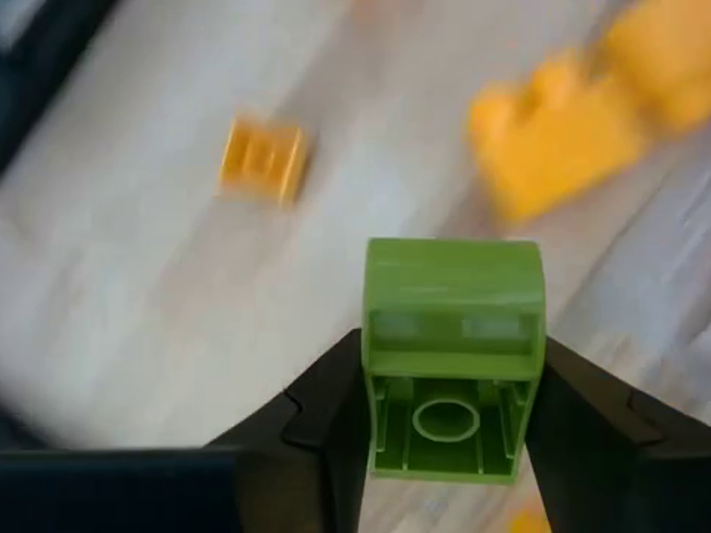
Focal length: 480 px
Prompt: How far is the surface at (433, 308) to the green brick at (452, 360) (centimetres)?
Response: The distance is about 1.1 cm.

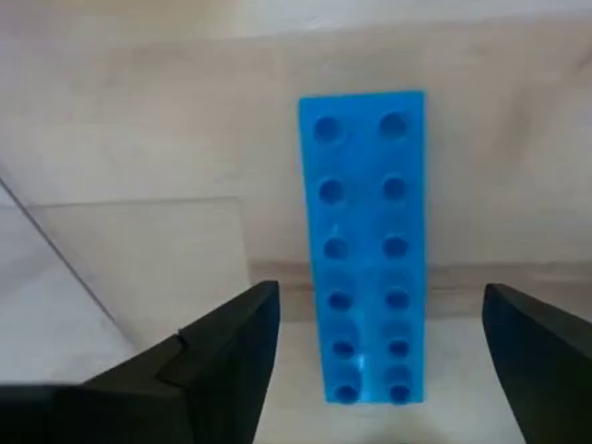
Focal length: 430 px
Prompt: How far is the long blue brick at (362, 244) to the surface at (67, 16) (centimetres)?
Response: The distance is about 10.0 cm.

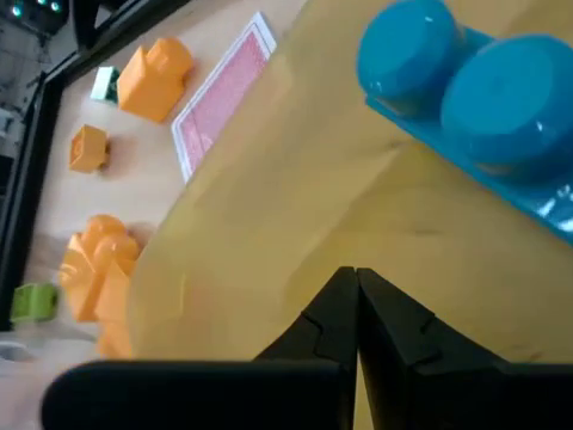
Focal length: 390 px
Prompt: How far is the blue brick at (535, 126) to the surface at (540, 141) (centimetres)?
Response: The distance is about 0.3 cm.

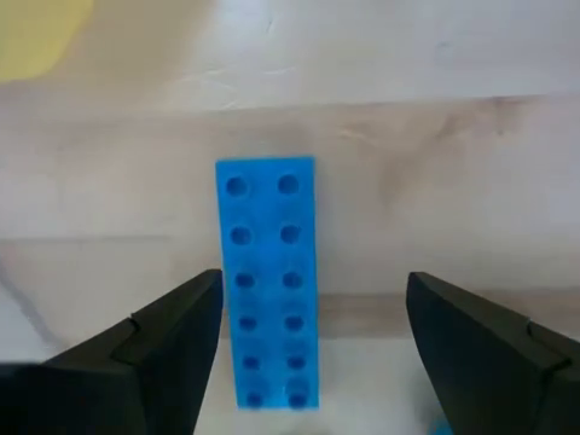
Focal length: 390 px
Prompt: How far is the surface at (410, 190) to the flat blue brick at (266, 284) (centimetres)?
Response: The distance is about 5.9 cm.

